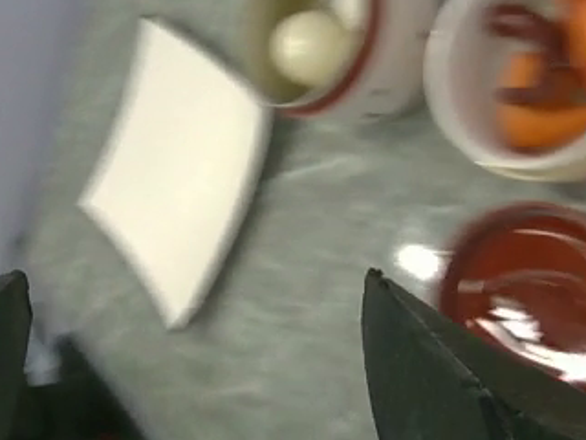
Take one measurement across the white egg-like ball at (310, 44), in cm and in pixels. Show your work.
Real size: about 4.7 cm
Edges: (289, 77), (330, 14)
Size in pixels = sqrt((330 - 289)^2 + (77 - 14)^2) = 75 px
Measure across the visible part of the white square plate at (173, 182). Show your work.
Real size: about 21.3 cm
Edges: (139, 278), (212, 59)
Size in pixels = sqrt((212 - 139)^2 + (278 - 59)^2) = 231 px
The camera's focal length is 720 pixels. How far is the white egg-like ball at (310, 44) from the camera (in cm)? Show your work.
Depth = focal length * real size / size in pixels = 720 * 4.7 / 75 = 45.1 cm
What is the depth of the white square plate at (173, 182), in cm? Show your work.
Depth = focal length * real size / size in pixels = 720 * 21.3 / 231 = 66.4 cm
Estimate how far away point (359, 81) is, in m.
0.412
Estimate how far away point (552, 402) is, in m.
0.082
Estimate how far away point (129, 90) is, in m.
0.705
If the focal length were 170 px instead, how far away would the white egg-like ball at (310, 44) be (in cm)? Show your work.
Depth = focal length * real size / size in pixels = 170 * 4.7 / 75 = 10.7 cm
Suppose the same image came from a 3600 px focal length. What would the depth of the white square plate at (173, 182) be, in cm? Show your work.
Depth = focal length * real size / size in pixels = 3600 * 21.3 / 231 = 331.9 cm
